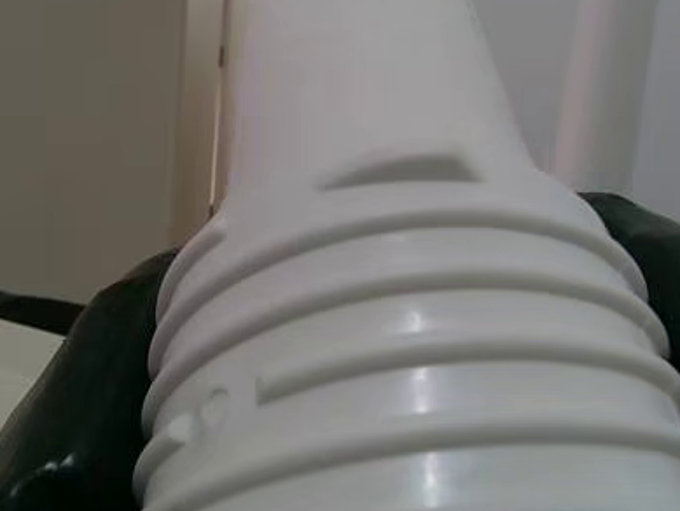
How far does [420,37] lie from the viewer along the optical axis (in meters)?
0.070

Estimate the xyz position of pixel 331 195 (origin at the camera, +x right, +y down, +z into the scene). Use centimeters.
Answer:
(-0.1, -0.5, 6.1)

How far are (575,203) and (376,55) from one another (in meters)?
0.024

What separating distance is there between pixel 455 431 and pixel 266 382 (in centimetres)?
1.6

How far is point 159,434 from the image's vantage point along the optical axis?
0.211ft

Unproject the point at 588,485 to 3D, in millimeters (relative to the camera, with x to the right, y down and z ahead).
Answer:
(20, 18, 59)

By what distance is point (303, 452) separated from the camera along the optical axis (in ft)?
0.200

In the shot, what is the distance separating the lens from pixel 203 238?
6.6 cm

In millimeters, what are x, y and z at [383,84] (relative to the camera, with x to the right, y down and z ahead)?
(4, -16, 67)

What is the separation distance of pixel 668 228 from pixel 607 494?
0.032 m

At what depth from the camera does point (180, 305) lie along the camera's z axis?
2.56 inches

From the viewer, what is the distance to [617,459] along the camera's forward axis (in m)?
0.061

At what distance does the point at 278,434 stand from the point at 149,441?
0.042 feet

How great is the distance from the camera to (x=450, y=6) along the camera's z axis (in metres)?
0.076

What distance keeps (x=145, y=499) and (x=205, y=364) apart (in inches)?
0.56

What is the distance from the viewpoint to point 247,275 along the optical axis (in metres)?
0.062

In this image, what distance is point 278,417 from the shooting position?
0.063 m

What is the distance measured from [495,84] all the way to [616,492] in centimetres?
4.1
